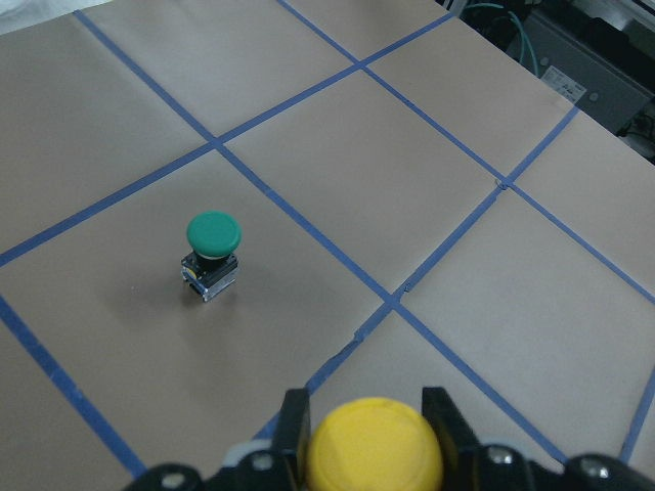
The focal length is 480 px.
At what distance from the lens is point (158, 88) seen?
0.508 metres

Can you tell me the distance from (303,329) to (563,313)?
0.274m

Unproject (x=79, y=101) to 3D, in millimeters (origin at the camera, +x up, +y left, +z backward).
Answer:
(143, 249, -473)

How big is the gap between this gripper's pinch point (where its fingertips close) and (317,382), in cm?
23.2

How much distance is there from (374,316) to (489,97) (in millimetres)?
391

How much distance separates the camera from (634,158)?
0.664m

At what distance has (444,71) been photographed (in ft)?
2.157

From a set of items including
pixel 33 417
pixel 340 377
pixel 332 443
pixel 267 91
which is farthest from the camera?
pixel 267 91

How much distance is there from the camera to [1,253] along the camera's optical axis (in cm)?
37.5

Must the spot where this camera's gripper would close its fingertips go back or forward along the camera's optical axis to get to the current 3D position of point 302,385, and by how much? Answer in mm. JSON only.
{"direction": "forward", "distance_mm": 220}

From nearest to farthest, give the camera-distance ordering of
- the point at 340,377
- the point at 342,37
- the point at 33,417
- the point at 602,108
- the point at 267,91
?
1. the point at 33,417
2. the point at 340,377
3. the point at 267,91
4. the point at 342,37
5. the point at 602,108

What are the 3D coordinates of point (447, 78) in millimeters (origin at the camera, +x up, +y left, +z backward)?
(229, -161, -650)

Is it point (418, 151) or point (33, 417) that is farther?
point (418, 151)

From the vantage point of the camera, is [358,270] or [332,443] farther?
[358,270]

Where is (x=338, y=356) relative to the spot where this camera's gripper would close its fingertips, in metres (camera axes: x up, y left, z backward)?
(-0.036, 0.004, -0.241)

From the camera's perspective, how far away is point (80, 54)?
0.506 meters

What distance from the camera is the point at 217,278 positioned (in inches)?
14.93

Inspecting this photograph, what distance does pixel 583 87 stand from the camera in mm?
1493

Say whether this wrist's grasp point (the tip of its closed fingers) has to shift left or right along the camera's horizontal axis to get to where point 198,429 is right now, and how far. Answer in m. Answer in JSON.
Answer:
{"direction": "left", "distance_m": 0.107}

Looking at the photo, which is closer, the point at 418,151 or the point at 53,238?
the point at 53,238

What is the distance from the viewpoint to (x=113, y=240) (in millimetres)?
404

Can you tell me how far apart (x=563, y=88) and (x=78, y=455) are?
1.661 m

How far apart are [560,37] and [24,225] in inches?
61.63

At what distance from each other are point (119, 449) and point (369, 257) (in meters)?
0.263

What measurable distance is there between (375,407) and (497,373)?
329 millimetres

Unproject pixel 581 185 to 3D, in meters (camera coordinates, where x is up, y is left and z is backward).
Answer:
(0.076, -0.319, -0.602)

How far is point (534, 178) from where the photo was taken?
0.586 metres
